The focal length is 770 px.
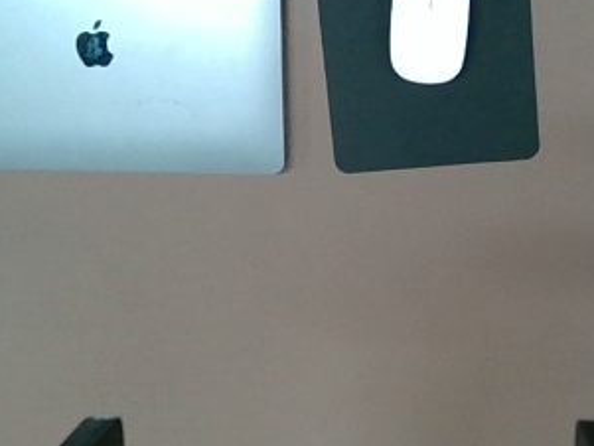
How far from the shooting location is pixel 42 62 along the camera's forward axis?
2.090 feet

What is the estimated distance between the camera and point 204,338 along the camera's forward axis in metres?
0.69

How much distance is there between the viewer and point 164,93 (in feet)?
2.05

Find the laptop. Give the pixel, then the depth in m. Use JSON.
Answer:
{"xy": [95, 36], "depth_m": 0.622}

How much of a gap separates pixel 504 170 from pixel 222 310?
0.877ft

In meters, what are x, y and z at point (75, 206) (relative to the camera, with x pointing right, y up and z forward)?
(-0.183, 0.015, 0.672)

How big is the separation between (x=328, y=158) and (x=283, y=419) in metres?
0.24

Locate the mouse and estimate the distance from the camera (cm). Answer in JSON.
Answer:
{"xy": [435, 8], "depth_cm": 56.4}

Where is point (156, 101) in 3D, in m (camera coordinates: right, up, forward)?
(-0.111, 0.098, 0.627)

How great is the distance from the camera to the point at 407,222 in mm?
624

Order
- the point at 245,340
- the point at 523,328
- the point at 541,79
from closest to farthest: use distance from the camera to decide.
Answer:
the point at 541,79
the point at 523,328
the point at 245,340

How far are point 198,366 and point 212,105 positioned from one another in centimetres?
23.0

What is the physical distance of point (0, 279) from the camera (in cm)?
70.3

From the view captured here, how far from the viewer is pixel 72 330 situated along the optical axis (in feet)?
2.31

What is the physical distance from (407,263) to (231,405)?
204 millimetres

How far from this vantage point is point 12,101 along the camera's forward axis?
65.2cm

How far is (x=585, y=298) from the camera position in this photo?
24.19 inches

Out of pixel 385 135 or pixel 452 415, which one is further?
pixel 452 415
